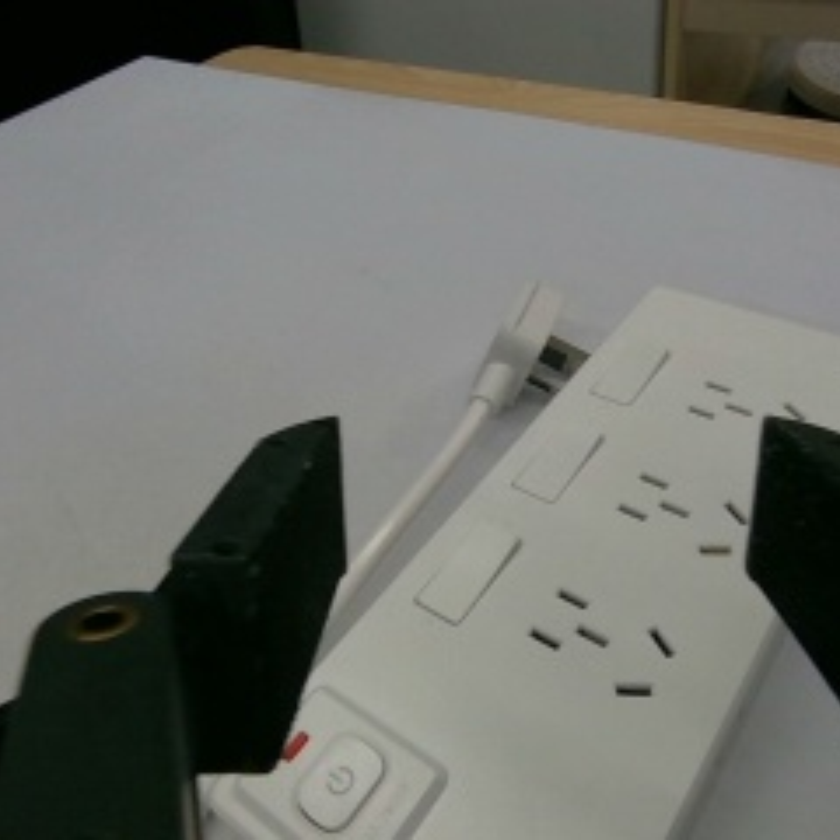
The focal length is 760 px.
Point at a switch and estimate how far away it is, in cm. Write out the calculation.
Pixel: (344, 775)
Opposite edges: (315, 765), (363, 799)
Span in the image = √((363 - 315)² + (799 - 765)²) = 59 px
Physical span ≈ 1.3 cm
Depth = focal length · physical span / span in the image = 760 · 1.3 / 59 = 16.7 cm
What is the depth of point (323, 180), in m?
0.420
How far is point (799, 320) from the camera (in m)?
0.288
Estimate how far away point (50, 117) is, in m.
0.550
